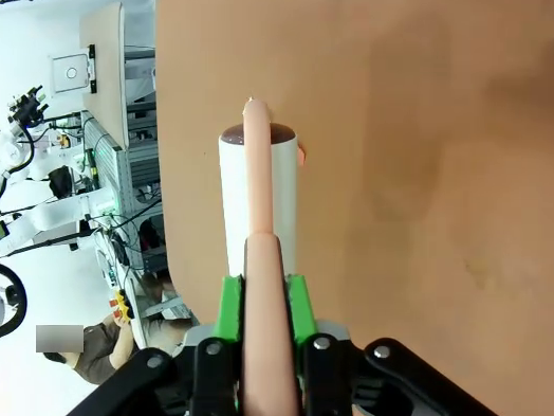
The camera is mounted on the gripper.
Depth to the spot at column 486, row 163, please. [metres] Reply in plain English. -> The estimated depth of the spot at column 486, row 163 from the camera is 0.21 metres.
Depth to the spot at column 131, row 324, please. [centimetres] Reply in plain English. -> The camera sees the spot at column 131, row 324 at a depth of 198 centimetres.
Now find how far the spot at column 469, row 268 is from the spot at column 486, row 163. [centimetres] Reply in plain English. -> From the spot at column 486, row 163 to the spot at column 469, row 268 it is 7 centimetres.
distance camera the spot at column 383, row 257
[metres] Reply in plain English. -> Relative to the camera, the spot at column 383, row 257 sits at a depth of 0.29 metres.
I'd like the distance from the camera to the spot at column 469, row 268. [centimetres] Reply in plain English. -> The spot at column 469, row 268 appears at a camera distance of 23 centimetres.
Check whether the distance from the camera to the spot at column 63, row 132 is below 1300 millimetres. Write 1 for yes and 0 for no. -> 0
